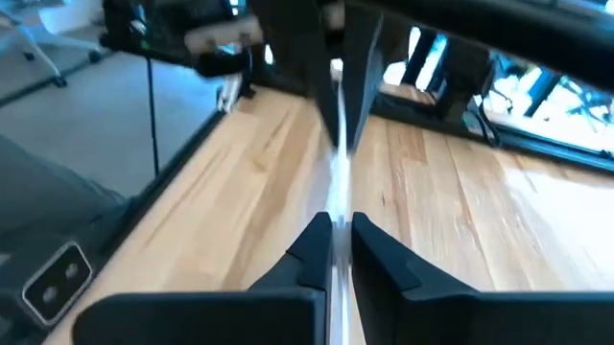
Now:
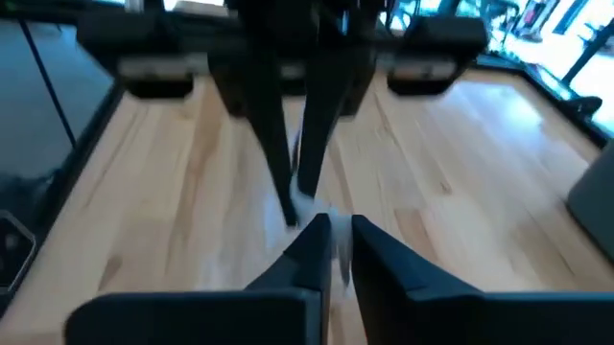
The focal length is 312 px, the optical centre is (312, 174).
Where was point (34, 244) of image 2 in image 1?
[90, 274]
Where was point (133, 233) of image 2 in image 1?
[181, 284]
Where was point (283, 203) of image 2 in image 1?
moved
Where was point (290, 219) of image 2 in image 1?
moved
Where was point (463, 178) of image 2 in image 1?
hidden
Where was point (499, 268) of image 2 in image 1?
out of view
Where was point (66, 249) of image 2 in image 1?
[116, 285]
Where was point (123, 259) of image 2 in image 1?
hidden
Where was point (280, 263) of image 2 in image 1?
on the gripper
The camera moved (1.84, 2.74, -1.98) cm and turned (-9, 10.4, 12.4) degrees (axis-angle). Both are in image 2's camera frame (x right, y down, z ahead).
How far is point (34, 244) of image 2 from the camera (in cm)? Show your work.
Match in image 1: (90, 274)
Lens distortion: small
Corrected for the turn = (90, 274) rotated by (9, -10.4, -12.4) degrees = (33, 289)
Shift in y = 289 − 244 = 45 px
Pixels from centre = 289 − 174 = 115 px
Depth = (focal length × move down − pixels from centre × move ahead) ÷ shift = (312 × 2.74 − 115 × (-1.98)) ÷ 45 = (854.88 − (-227.7)) ÷ 45 = 1082.58 ÷ 45 = 24.1 cm
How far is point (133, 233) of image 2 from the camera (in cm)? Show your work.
Match in image 1: (181, 284)
Lens distortion: small
Corrected for the turn = (181, 284) rotated by (9, -10.4, -12.4) degrees = (141, 271)
Shift in y = 271 − 233 = 38 px
Pixels from centre = 271 − 174 = 97 px
Depth = (focal length × move down − pixels from centre × move ahead) ÷ shift = (312 × 2.74 − 97 × (-1.98)) ÷ 38 = (854.88 − (-192.06)) ÷ 38 = 1046.94 ÷ 38 = 27.6 cm
